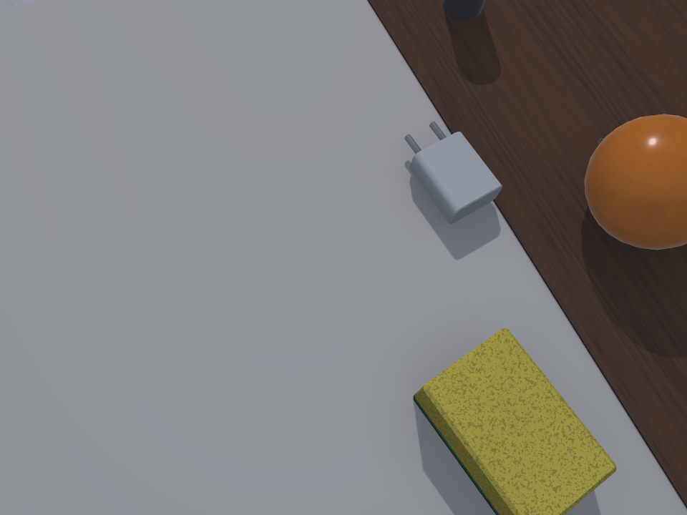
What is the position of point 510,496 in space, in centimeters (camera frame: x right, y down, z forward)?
(8.0, 11.4, 30.5)

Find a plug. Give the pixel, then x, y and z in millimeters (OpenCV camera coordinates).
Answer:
[453,174], at (65, -49, 380)

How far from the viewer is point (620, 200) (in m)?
0.347

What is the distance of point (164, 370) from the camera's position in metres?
0.350

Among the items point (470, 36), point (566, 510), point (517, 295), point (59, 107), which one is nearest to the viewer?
point (566, 510)

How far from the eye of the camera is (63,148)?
396 millimetres

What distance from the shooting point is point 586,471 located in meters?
0.311

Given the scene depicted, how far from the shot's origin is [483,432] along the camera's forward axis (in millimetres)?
315

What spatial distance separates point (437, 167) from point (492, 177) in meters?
0.033

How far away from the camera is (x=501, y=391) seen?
32.2cm

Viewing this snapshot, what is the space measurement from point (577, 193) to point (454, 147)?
0.284 ft

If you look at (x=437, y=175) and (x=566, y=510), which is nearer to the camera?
(x=566, y=510)

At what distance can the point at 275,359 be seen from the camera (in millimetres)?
356

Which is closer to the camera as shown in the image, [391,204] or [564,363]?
[564,363]

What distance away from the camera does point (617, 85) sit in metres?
0.437

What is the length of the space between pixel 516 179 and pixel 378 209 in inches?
3.59

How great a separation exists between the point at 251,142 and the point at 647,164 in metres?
0.230

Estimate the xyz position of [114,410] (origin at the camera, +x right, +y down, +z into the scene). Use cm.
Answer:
(-12.2, 8.2, 34.1)
